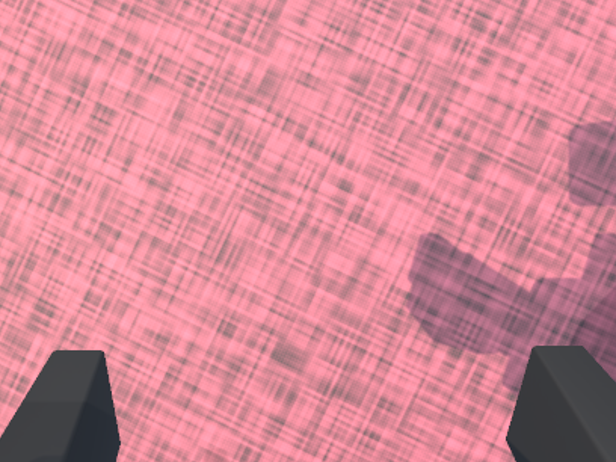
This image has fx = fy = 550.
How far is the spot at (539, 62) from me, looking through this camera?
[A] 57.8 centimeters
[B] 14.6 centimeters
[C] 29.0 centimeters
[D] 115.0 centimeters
C
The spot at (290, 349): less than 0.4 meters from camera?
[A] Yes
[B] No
A
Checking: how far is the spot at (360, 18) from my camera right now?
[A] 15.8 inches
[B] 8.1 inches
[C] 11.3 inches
C
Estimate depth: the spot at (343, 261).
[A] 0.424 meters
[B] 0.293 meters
B
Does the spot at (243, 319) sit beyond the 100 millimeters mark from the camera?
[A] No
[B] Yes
B
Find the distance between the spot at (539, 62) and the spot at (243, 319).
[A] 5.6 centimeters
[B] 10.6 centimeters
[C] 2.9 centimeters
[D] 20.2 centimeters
D
